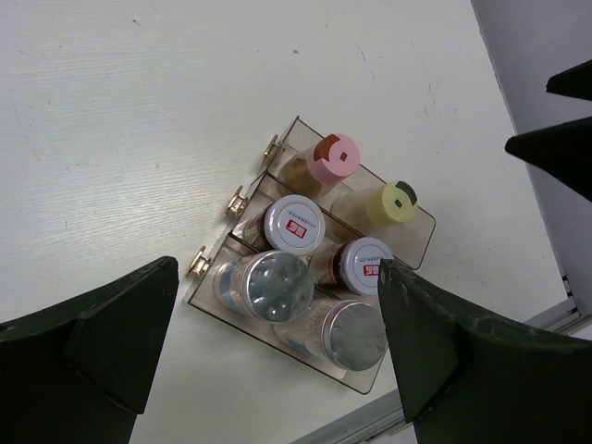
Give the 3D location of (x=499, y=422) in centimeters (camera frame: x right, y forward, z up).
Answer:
(3.8, 6.5, -3.6)

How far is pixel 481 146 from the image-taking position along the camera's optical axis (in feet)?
1.99

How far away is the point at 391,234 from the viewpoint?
51.4 cm

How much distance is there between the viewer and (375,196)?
39.9 cm

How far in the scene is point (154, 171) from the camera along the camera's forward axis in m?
0.41

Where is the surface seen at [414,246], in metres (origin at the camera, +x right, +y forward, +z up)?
(0.182, 0.526, -0.031)

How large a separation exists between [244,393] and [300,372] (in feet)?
0.23

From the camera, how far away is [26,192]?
0.36 meters

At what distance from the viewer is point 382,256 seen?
1.272ft

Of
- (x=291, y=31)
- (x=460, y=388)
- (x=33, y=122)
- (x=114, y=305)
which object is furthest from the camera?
(x=291, y=31)

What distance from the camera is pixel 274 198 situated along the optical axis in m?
0.45

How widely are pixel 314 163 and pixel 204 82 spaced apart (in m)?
0.19

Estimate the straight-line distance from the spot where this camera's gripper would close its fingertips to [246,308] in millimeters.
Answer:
148

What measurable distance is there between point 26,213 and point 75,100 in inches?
5.21

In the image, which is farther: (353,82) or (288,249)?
(353,82)

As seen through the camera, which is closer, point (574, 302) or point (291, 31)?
point (291, 31)

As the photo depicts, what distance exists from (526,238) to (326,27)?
47.7 centimetres

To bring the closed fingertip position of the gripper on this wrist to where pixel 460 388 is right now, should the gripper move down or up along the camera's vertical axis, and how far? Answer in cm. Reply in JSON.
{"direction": "down", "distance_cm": 1.8}

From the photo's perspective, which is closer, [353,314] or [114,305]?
[114,305]

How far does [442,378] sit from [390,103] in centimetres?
53.0

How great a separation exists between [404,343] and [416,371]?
1.1cm

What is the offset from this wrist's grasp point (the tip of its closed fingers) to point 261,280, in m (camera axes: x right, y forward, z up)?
(-0.016, 0.132, -0.026)

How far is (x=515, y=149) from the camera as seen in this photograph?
0.834ft

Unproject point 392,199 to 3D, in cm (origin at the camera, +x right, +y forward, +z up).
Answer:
(11.1, 38.9, 2.8)

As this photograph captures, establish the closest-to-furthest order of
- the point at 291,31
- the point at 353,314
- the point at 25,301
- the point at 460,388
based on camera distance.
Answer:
1. the point at 460,388
2. the point at 353,314
3. the point at 25,301
4. the point at 291,31

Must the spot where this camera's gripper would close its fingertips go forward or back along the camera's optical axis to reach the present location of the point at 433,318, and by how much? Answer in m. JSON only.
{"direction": "back", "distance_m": 0.059}

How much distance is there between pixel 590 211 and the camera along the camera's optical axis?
61.4 cm
